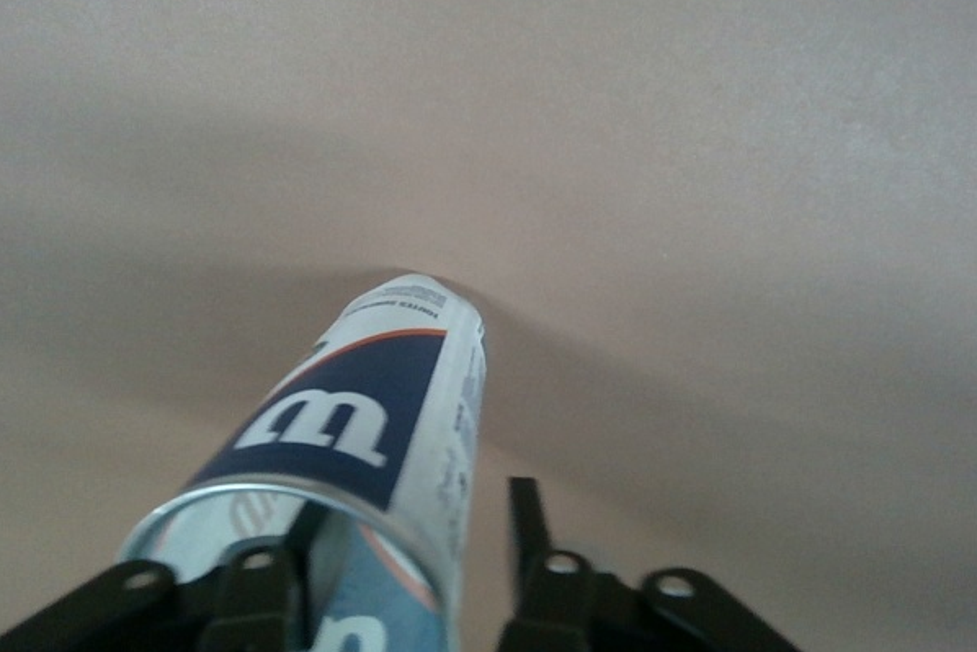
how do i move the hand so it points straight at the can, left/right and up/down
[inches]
Left by 0.6 inches, then up by 1.2 inches.

